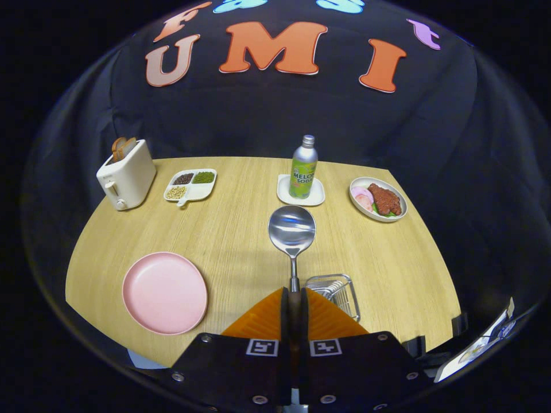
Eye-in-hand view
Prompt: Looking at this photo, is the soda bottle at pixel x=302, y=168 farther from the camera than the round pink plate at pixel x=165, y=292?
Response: yes

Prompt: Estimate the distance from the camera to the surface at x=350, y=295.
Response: 30.1 cm

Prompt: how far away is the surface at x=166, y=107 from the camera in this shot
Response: 60.4 cm

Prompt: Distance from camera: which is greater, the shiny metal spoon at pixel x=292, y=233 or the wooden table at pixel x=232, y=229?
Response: the wooden table

